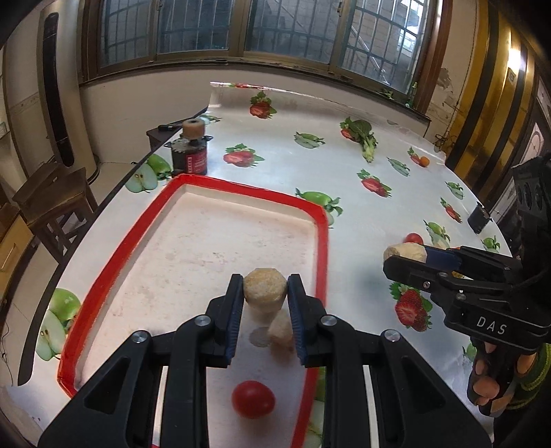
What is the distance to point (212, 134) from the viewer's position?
0.433 meters

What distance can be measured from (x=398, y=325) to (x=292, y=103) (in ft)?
1.877

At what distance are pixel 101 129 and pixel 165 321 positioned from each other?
2025 millimetres

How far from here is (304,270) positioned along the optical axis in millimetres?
229

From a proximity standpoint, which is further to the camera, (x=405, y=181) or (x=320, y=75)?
(x=320, y=75)

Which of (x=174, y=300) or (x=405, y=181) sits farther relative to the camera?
(x=405, y=181)

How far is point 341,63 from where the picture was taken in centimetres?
103.8

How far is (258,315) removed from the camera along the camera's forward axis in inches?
7.34

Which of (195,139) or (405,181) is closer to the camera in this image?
(195,139)

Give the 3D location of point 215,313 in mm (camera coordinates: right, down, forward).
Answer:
(-21, 38, 85)

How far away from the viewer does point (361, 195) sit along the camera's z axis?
348mm

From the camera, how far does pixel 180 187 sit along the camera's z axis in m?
0.277

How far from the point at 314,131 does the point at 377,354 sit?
0.562 metres

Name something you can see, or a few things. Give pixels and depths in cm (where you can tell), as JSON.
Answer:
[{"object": "dark jar", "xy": [189, 156], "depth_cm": 28.3}, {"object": "black cup", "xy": [479, 217]}, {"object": "red tomato", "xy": [253, 399], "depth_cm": 11.3}, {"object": "wooden chair", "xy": [52, 203]}, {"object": "round beige fruit chunk", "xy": [265, 289], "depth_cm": 11.2}, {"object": "red-rimmed tray", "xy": [130, 237], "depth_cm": 19.3}]

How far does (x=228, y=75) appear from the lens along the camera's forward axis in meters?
1.086

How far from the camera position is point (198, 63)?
3.345 feet

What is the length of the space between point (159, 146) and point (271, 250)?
10.74 inches

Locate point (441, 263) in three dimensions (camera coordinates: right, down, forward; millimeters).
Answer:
(152, 32, 133)
